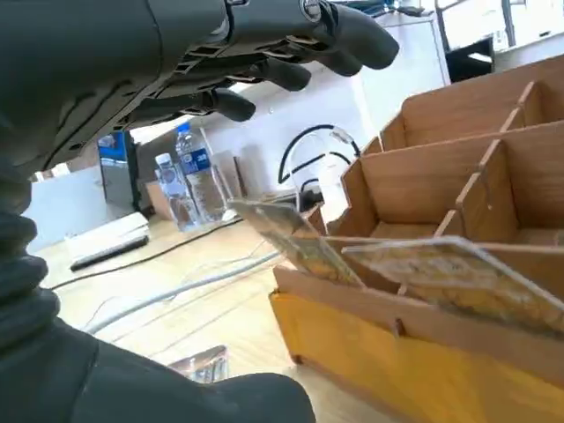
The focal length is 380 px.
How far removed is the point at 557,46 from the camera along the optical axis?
208.3 cm

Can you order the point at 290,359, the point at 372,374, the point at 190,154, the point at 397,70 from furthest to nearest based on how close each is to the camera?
the point at 190,154
the point at 397,70
the point at 290,359
the point at 372,374

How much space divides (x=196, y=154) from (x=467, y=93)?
2.237 ft

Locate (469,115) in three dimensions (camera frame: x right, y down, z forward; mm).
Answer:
(124, -63, 244)

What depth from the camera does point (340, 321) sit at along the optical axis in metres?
0.18

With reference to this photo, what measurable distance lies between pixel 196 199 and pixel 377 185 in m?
0.65

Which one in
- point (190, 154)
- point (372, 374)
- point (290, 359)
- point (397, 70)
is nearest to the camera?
point (372, 374)

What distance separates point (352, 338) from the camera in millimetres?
175

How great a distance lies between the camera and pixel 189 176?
846 millimetres

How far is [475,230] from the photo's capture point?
0.559ft

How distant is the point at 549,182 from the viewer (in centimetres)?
17.6

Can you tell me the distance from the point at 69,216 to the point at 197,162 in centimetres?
83.4

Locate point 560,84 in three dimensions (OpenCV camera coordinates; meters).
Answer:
(0.152, -0.070, 0.198)

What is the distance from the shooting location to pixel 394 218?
0.26m

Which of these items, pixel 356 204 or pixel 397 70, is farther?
pixel 397 70

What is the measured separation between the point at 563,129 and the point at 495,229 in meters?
0.05

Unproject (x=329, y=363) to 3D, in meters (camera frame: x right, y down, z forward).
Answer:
(0.026, 0.083, 0.203)

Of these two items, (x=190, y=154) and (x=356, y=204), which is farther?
(x=190, y=154)

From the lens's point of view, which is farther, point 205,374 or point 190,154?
point 190,154

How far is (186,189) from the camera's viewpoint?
0.86 m

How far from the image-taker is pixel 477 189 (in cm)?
17.0

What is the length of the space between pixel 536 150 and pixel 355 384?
146 mm

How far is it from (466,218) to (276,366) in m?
0.15
